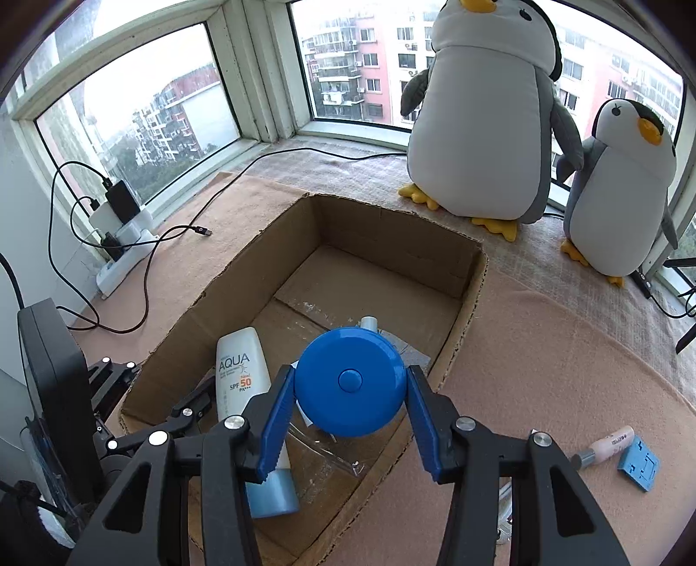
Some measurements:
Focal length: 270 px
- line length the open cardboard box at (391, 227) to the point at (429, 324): 84 mm
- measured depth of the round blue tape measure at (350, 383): 106 mm
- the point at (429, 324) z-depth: 208 mm
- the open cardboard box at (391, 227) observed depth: 210 mm
